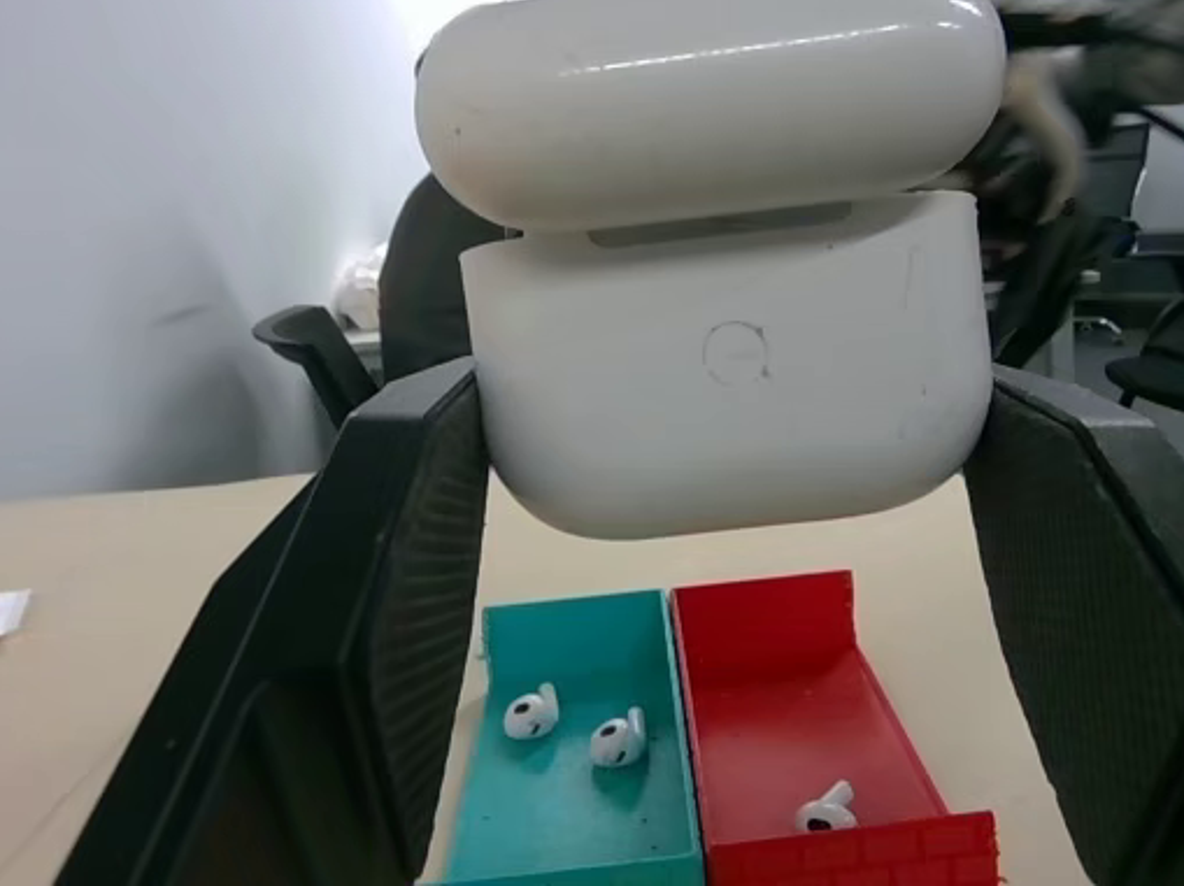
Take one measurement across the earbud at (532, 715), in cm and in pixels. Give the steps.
Physical span ≈ 2.2 cm
Edge pixels: (506, 730), (557, 702)
Span in the image = √((557 - 506)² + (730 - 702)²) = 58 px
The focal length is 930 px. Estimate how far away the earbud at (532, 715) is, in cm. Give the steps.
Distance = focal length × physical span / span in the image = 930 × 2.2 / 58 = 35.3 cm
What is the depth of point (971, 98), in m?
0.08
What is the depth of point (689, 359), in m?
0.09
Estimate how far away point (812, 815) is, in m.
0.27
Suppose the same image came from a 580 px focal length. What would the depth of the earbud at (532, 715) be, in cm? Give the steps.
Distance = focal length × physical span / span in the image = 580 × 2.2 / 58 = 22.0 cm
